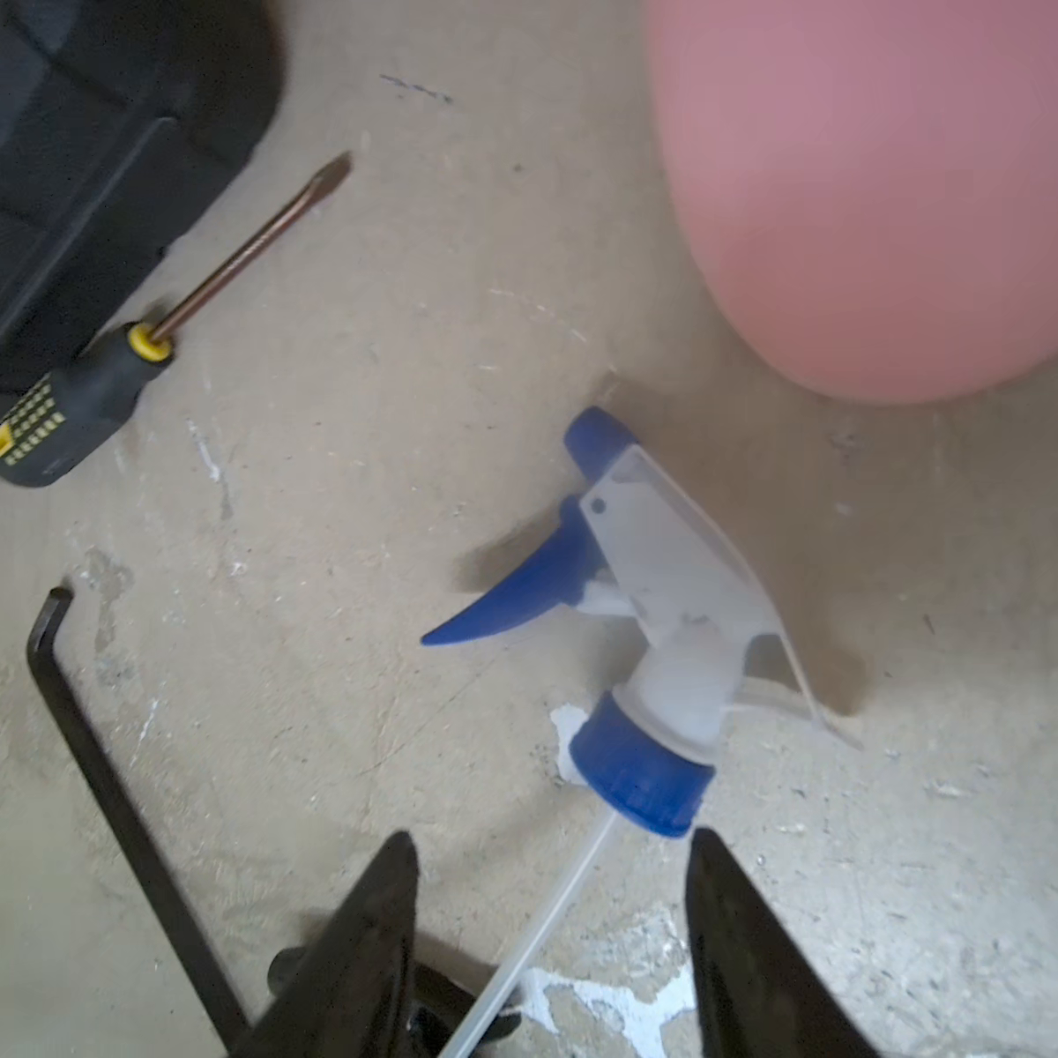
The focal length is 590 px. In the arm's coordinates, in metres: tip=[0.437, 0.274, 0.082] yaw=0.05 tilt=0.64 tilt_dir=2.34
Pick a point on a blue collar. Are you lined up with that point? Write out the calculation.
Blue collar: at (639, 778)
Where the gripper would land if it went straight down: (620, 787)
Gap right in the picture ≈ 0.003 m
Gap up in the picture ≈ 0.002 m
Picture right, in the arm's axes = (cos(yaw), sin(yaw)) = (cos(0.05), sin(0.05)) = (0.999, 0.050)
Picture up, in the arm's axes = (-sin(yaw), cos(yaw)) = (-0.050, 0.999)
Move = gap right · picture right + gap up · picture up = 0.003 · (0.999, 0.050) + 0.002 · (-0.050, 0.999) = (0.003, 0.002) m
Target = tip + move = (0.437, 0.274) + (0.003, 0.002) = (0.440, 0.276) m
Distance to move = √(0.003² + 0.002²) = 0.004 m
Lined up (within 0.02 m)? 0.004 < 0.02, so yes
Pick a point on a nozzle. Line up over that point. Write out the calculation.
Nozzle: at (657, 595)
Where the gripper would land if it went straight down: (620, 787)
Gap right in the picture ≈ 0.004 m
Gap up in the picture ≈ 0.037 m
Picture right, in the arm's axes = (cos(yaw), sin(yaw)) = (cos(0.05), sin(0.05)) = (0.999, 0.050)
Picture up, in the arm's axes = (-sin(yaw), cos(yaw)) = (-0.050, 0.999)
Move = gap right · picture right + gap up · picture up = 0.004 · (0.999, 0.050) + 0.037 · (-0.050, 0.999) = (0.002, 0.037) m
Target = tip + move = (0.437, 0.274) + (0.002, 0.037) = (0.439, 0.311) m
Distance to move = √(0.002² + 0.037²) = 0.037 m
Lined up to begin with (within 0.02 m)? 0.037 ≥ 0.02, so no
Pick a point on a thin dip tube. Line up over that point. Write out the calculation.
Thin dip tube: at (555, 908)
Where the gripper would land if it went straight down: (620, 787)
Gap right in the picture ≈ -0.029 m
Gap up in the picture ≈ -0.047 m
Picture right, in the arm's axes = (cos(yaw), sin(yaw)) = (cos(0.05), sin(0.05)) = (0.999, 0.050)
Picture up, in the arm's axes = (-sin(yaw), cos(yaw)) = (-0.050, 0.999)
Move = gap right · picture right + gap up · picture up = -0.029 · (0.999, 0.050) + (-0.047) · (-0.050, 0.999) = (-0.027, -0.048) m
Target = tip + move = (0.437, 0.274) + (-0.027, -0.048) = (0.410, 0.226) m
Distance to move = √((-0.027)² + (-0.048)²) = 0.055 m
Lined up to begin with (within 0.02 m)? 0.055 ≥ 0.02, so no
